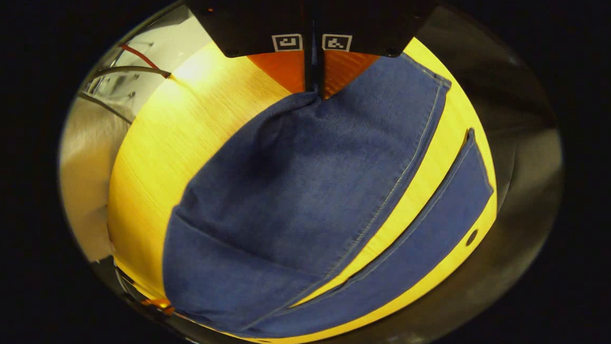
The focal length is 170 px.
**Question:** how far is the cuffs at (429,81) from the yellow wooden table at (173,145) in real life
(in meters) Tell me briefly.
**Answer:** Around 0.279 m, point to point.

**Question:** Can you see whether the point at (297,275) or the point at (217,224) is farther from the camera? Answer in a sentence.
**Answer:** My answer is the point at (297,275).

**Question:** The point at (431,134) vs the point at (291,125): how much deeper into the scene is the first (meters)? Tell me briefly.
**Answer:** Looks like 0.022 m.

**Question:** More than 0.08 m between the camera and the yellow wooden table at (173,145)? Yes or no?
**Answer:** Yes.

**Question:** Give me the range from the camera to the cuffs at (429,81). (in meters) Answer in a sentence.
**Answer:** I'd estimate 0.131 m.

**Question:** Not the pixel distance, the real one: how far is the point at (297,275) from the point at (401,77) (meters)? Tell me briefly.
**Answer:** Straight line: 0.260 m.

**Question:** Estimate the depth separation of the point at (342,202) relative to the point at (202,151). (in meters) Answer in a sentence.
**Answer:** The gap is 0.022 m.

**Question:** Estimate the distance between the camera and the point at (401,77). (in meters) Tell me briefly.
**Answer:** 0.126 m, roughly.

